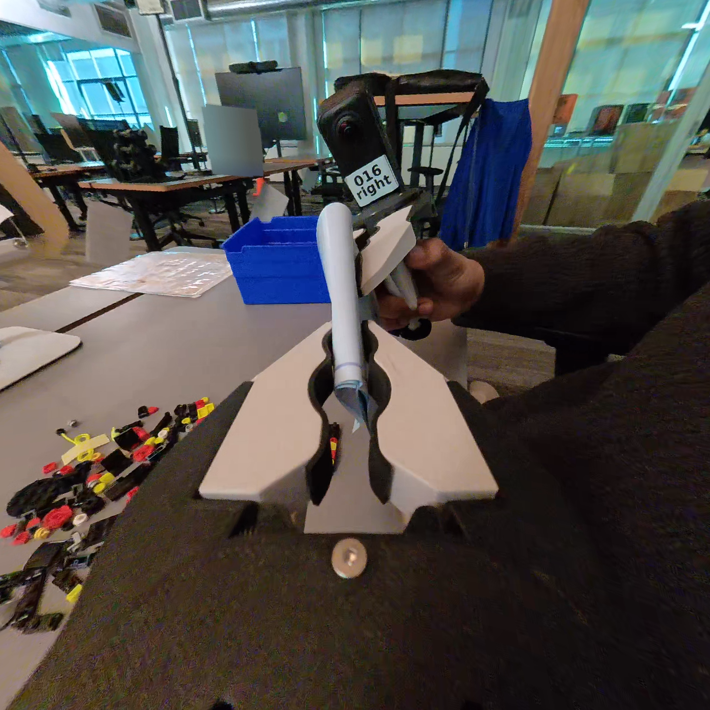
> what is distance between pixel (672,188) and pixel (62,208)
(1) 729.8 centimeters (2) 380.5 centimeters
(1) 729.8 centimeters
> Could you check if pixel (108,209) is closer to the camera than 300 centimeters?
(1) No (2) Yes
(2) Yes
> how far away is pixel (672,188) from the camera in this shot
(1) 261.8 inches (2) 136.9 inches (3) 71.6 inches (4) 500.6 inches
(2) 136.9 inches
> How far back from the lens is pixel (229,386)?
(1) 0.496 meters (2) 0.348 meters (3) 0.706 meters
(2) 0.348 meters
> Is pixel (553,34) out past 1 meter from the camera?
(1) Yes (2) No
(1) Yes
